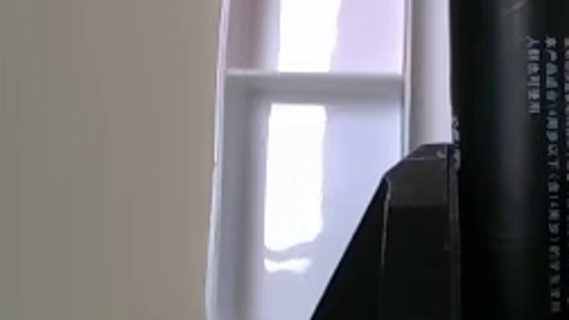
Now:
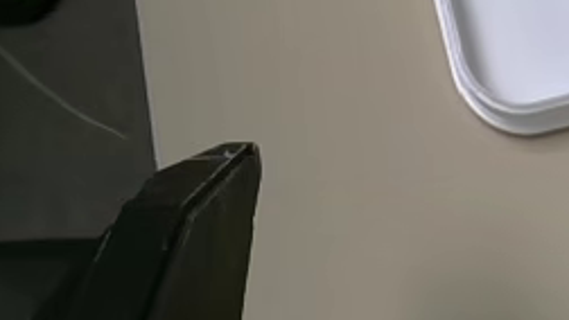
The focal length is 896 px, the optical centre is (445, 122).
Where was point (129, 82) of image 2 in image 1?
out of view
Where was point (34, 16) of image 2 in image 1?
out of view
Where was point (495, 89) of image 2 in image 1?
out of view
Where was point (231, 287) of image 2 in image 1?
on the gripper
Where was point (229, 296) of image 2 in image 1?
on the gripper
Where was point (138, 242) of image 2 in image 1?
on the gripper
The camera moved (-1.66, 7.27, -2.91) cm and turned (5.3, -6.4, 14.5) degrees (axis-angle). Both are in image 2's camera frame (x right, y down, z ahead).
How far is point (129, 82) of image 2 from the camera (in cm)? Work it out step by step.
In image 1: out of view, so can't triangulate
Depth by eye ≈ 108.1 cm
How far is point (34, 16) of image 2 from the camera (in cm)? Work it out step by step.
In image 1: out of view, so can't triangulate
Depth by eye ≈ 111.1 cm
